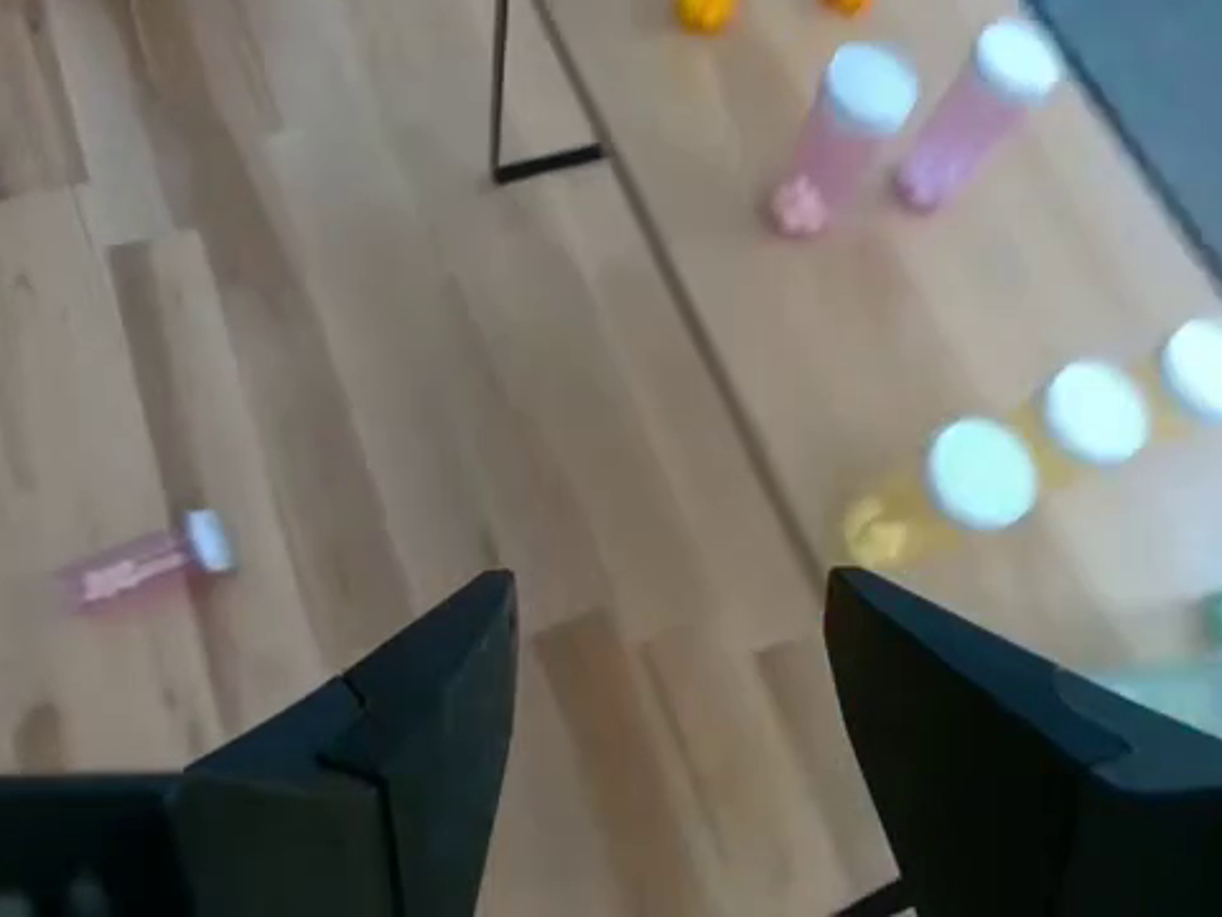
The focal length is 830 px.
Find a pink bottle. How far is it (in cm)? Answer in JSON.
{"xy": [871, 85], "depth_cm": 23.3}
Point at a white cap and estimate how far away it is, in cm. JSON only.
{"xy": [978, 462], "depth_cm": 19.2}
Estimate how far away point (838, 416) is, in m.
0.26
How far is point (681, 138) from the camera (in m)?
0.29
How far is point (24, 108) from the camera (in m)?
0.42
